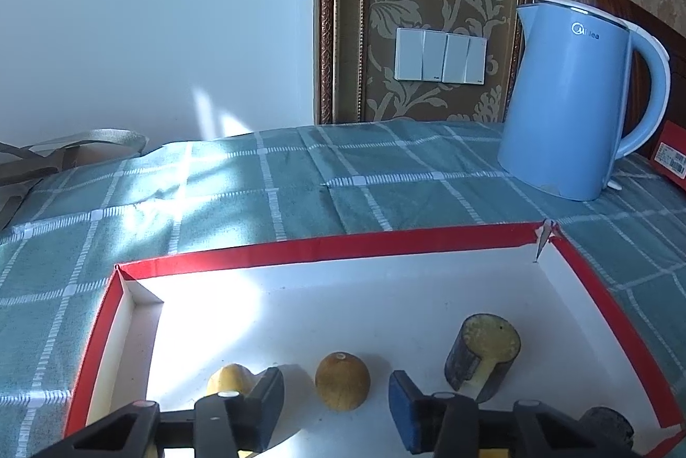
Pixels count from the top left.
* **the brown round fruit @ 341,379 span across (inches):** 1.1
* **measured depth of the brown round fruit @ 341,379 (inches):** 7.1
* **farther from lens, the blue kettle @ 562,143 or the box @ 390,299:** blue kettle
